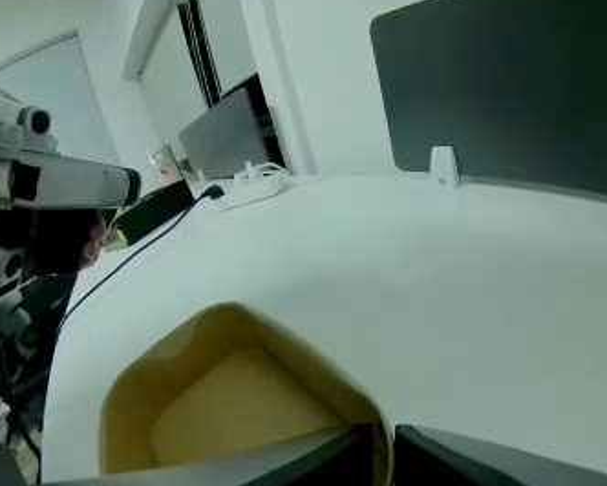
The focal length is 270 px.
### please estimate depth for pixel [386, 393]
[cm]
13.5

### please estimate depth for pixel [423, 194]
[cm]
36.1

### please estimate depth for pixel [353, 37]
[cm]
49.4

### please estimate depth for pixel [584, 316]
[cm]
11.3

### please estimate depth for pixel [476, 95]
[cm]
28.0

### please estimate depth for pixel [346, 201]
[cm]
42.4

